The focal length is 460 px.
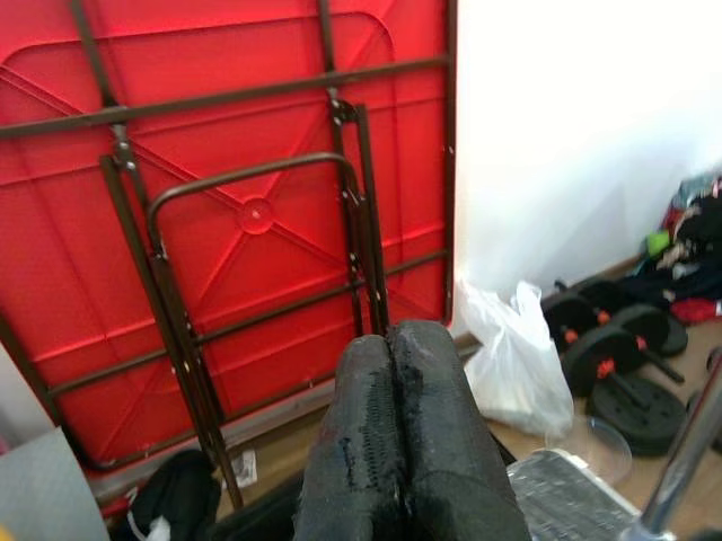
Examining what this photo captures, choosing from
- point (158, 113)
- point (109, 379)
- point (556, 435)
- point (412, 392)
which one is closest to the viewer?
point (412, 392)

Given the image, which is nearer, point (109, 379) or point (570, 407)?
point (109, 379)

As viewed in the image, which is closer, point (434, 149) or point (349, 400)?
point (349, 400)

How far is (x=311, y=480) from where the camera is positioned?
69 millimetres

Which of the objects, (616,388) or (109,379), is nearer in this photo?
(109,379)

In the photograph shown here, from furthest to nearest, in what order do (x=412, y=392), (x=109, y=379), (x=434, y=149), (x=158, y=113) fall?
(x=434, y=149), (x=109, y=379), (x=158, y=113), (x=412, y=392)

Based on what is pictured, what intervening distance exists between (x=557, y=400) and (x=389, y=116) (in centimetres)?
76.9

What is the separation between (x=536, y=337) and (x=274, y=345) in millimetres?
616

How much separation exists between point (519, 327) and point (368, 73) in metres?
0.681

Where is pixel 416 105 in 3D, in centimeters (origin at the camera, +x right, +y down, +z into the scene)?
(9.5, -32.5, 89.3)

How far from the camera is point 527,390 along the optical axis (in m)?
1.108

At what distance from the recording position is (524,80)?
1.066m

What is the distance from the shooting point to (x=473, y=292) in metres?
1.188

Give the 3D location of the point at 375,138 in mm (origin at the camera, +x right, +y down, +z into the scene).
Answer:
(13, -256, 877)

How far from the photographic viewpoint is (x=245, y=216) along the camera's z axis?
0.805 meters

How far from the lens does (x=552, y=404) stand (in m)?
1.095

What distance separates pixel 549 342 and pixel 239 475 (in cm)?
80.5

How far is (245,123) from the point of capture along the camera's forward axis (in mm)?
745

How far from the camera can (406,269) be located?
105.0 cm

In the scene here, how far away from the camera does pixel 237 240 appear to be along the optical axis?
2.675ft

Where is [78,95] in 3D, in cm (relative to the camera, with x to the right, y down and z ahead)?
(-40.0, -24.2, 62.0)

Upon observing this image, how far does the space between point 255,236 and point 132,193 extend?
214mm
